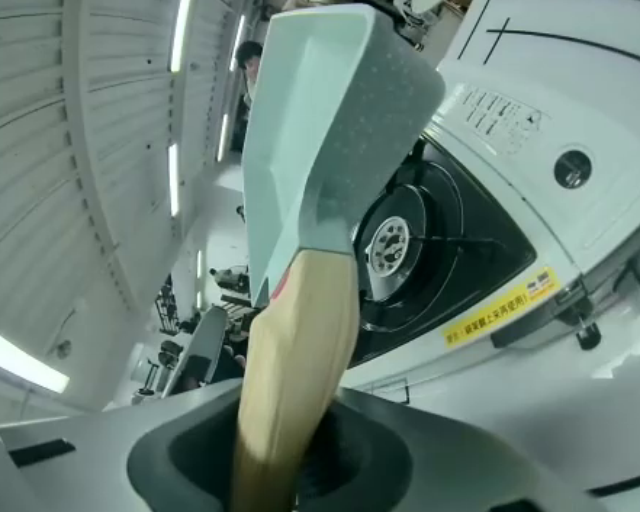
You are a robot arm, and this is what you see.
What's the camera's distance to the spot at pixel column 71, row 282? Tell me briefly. It's roughly 1.47 m from the lens.
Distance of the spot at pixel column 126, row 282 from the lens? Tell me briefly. Its depth is about 2.45 m.
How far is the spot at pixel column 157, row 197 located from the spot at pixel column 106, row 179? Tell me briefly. Estimated: 1.52 m.
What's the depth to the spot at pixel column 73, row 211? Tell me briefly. Its depth is about 1.35 m.
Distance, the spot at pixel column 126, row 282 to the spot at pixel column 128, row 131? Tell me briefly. Just about 2.17 m.
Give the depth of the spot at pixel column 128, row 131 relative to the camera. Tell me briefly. Around 1.91 m.
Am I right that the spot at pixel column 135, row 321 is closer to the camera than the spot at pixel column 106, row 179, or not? no
